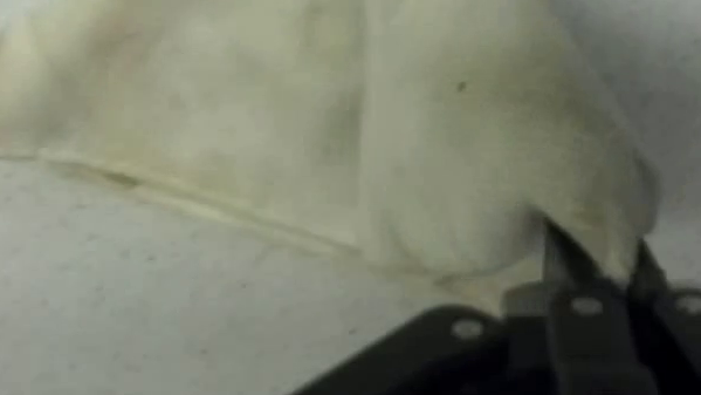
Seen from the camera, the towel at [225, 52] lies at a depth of 0.292 m.
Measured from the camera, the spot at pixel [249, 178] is 0.313 m away.
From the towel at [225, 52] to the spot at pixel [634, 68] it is 0.140 m.
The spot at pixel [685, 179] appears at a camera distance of 0.307 m.
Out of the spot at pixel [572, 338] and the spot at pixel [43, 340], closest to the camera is the spot at pixel [572, 338].
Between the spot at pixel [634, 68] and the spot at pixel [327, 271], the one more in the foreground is the spot at pixel [634, 68].
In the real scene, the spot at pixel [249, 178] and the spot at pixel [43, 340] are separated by 0.114 m, point to point.
